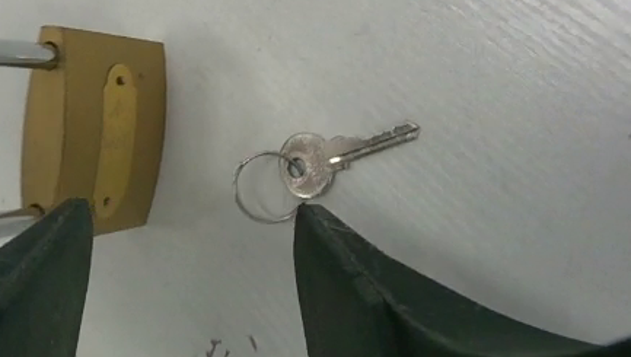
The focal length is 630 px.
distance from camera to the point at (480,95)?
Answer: 17.8 cm
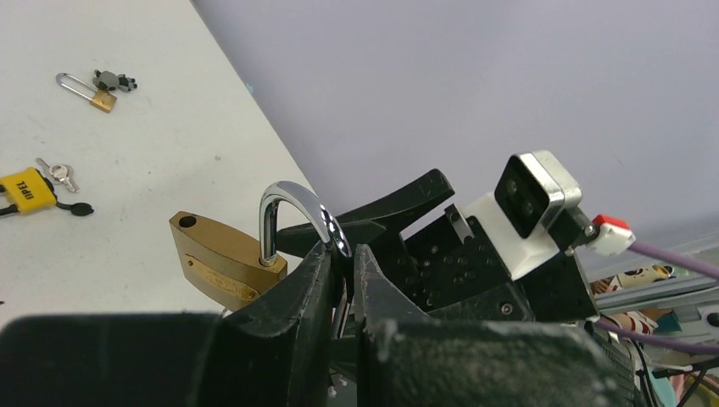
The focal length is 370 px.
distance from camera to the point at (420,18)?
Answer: 65.9 cm
